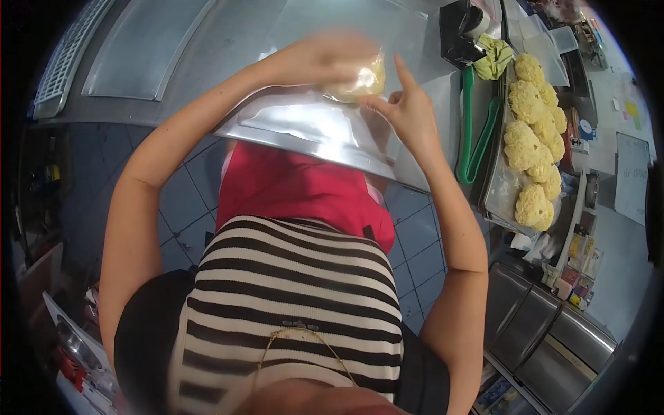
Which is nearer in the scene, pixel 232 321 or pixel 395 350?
pixel 232 321

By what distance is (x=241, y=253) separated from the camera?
0.20m

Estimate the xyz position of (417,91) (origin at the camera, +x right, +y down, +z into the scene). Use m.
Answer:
(0.095, -0.144, 0.208)

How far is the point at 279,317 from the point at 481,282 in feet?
0.89

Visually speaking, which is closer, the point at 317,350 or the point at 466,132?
the point at 317,350

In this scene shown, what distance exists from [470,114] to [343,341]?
0.42m

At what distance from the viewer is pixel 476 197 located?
0.39 meters

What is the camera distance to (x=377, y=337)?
177 mm

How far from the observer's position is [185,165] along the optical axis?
914 millimetres

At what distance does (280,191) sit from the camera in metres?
0.40

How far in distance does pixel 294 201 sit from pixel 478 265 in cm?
32.2

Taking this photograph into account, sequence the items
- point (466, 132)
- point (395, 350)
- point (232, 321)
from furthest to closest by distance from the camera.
point (466, 132) → point (395, 350) → point (232, 321)

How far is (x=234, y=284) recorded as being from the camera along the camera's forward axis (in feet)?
0.57

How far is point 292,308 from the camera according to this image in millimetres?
176

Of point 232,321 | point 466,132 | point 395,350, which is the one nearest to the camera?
point 232,321

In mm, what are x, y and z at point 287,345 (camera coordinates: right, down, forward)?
(-40, 108, 147)

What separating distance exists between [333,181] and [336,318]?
311mm

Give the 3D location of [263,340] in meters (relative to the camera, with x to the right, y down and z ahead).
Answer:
(-0.058, 0.101, 0.142)

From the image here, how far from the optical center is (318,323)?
0.563ft

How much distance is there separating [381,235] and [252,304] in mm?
339

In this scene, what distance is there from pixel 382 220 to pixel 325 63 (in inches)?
13.24

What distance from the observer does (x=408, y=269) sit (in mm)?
1412
